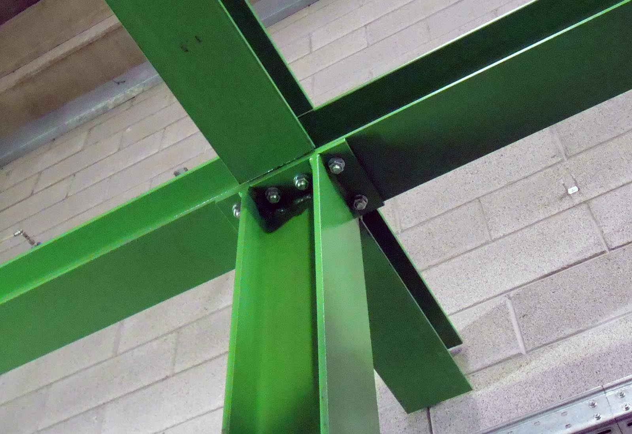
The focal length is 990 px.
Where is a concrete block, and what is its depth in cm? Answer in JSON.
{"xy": [515, 260], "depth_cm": 198.0}
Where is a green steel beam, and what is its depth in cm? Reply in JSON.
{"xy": [405, 337], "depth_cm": 178.8}
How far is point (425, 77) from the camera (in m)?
1.53
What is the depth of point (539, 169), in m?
2.14
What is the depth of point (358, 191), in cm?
157.4
